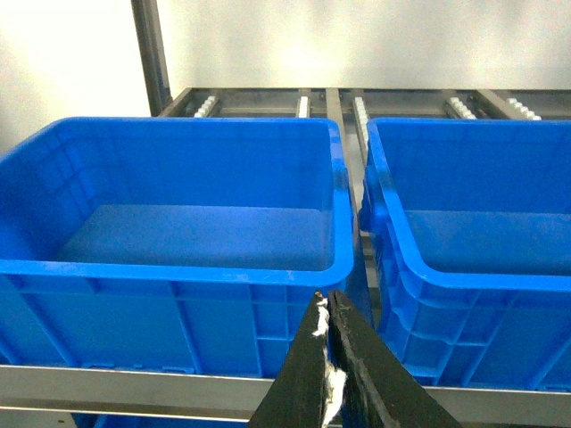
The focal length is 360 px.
[INFO] deeper object, the spot at (137, 20) vs the spot at (292, 300): the spot at (137, 20)
[INFO] z offset the spot at (489, 219) from the spot at (318, 413): 20.5 in
[INFO] the spot at (291, 328) distance from lens: 12.2 in
[INFO] camera-to-spot at (100, 402) distance: 16.0 in
[INFO] measured distance the spot at (292, 300) to the spot at (489, 219): 17.3 in
[INFO] sensor-to-spot at (517, 267) distance: 19.9 in
[INFO] the spot at (291, 328) → the spot at (517, 267) length: 14.7 in
[INFO] the spot at (318, 413) → the spot at (100, 402) length: 17.6 in
